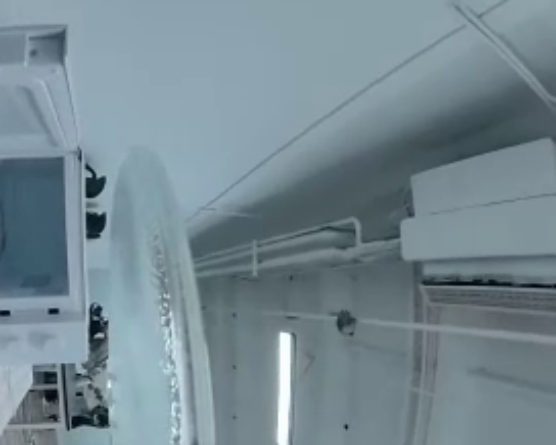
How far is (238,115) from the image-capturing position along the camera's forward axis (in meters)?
1.532

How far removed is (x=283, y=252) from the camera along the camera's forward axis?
119.81 inches

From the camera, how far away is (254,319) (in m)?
4.868

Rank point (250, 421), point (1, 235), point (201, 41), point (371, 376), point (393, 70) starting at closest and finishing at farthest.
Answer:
point (1, 235) → point (201, 41) → point (393, 70) → point (371, 376) → point (250, 421)

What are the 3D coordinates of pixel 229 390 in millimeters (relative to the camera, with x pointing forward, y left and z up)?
(5131, 713, -3059)

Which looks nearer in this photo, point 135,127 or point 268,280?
point 135,127

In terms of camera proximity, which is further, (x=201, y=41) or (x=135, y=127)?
(x=135, y=127)

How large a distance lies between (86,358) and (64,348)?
0.171ft

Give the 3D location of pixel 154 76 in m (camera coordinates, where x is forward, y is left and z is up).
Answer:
(1.130, 0.425, 0.585)

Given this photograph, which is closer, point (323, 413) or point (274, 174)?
point (274, 174)

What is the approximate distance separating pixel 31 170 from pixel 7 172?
0.209 feet

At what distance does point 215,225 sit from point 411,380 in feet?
8.617

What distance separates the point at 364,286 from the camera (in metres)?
3.215

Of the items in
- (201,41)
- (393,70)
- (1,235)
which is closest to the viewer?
(1,235)

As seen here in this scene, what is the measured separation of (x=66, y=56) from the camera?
0.204 meters

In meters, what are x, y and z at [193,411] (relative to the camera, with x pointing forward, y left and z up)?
(0.072, 0.020, -0.051)

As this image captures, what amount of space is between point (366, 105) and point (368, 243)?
101.2cm

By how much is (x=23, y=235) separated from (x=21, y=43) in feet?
1.972

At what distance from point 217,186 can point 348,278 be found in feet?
5.763

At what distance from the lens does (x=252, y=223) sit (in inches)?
148.56

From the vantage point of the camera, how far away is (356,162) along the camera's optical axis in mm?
2253

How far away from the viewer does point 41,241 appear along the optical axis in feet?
1.983

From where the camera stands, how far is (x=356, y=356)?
3137 millimetres
